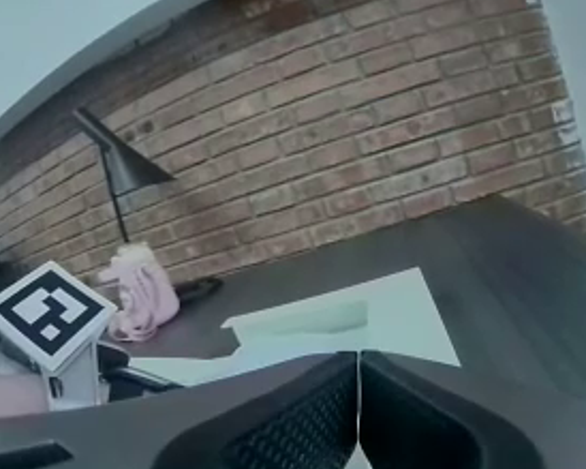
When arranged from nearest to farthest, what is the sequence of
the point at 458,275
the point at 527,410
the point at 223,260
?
the point at 527,410
the point at 458,275
the point at 223,260

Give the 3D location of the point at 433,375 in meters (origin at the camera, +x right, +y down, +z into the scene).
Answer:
(0.038, 0.041, 0.084)

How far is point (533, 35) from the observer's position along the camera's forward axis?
0.527 meters

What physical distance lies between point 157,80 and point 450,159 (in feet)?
2.584

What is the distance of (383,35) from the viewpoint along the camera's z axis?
2.077 feet

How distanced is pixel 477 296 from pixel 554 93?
599 millimetres

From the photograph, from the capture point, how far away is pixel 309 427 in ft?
0.280

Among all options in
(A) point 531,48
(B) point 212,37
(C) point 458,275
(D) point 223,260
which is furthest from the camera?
(D) point 223,260

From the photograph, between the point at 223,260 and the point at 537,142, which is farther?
the point at 223,260

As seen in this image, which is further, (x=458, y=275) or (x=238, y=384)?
(x=458, y=275)

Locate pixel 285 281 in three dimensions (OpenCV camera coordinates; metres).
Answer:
(-0.016, 0.095, 0.661)

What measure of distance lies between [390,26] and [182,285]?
2.744 ft

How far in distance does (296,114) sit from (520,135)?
54.1cm

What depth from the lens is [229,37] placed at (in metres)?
0.732

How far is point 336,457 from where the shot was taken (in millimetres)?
98

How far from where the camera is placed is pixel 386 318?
0.273m

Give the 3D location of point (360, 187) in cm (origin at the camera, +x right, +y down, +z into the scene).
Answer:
(15.6, -11.0, 74.3)

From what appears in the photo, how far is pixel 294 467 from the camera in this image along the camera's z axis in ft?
0.265

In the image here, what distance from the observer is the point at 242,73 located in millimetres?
748

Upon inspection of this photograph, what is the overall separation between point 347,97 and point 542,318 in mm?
612

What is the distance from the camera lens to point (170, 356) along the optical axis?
0.511 m

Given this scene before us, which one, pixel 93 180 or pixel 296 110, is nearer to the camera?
pixel 296 110

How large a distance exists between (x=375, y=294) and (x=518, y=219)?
1.148 feet
